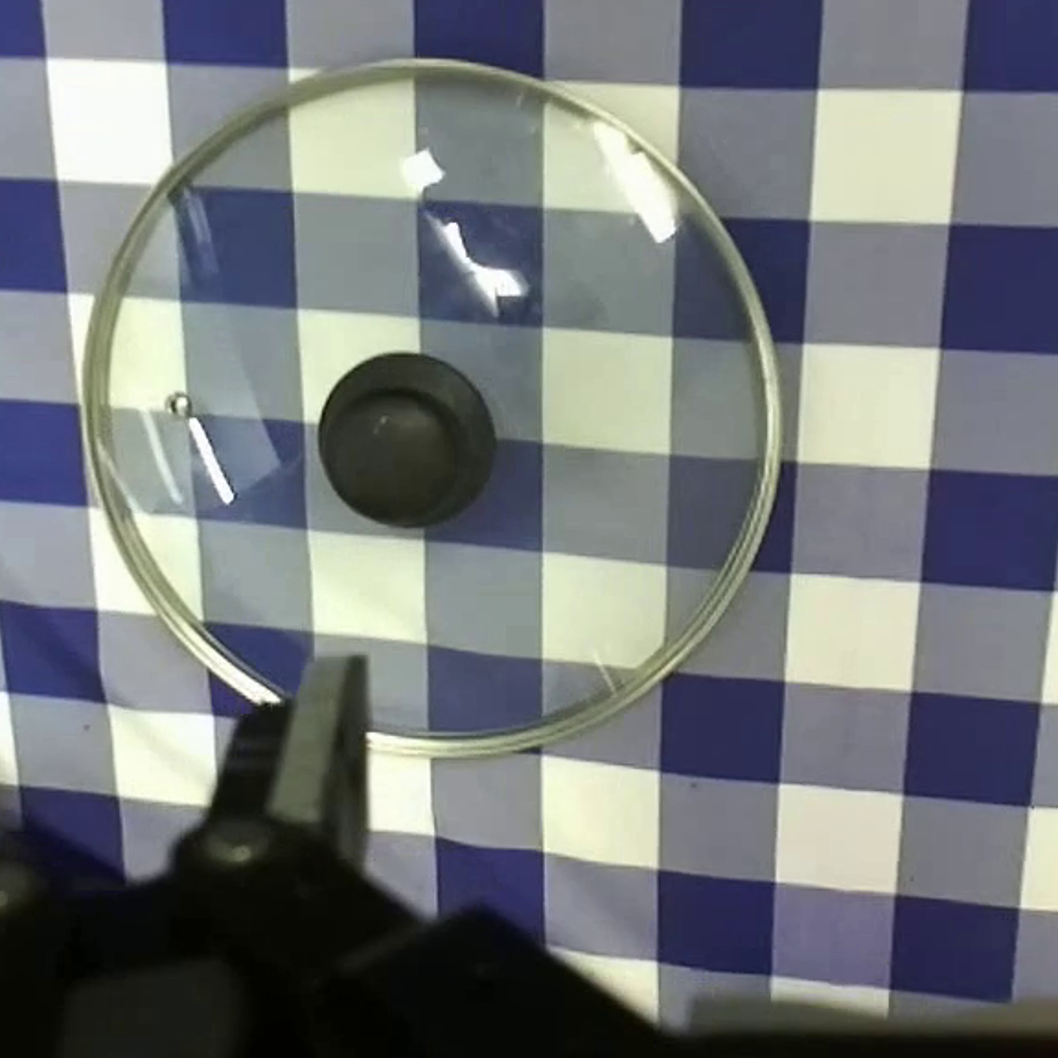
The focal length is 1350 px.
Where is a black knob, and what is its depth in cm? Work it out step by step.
Location: (407, 420)
Edges: (319, 440), (494, 440)
Size in pixels = 494 - 319 = 175 px
Real size ≈ 5.6 cm
Distance = focal length · real size / size in pixels = 1350 · 5.6 / 175 = 43.2 cm
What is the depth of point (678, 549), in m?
0.47
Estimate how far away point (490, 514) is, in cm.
48.3
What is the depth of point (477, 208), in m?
0.45
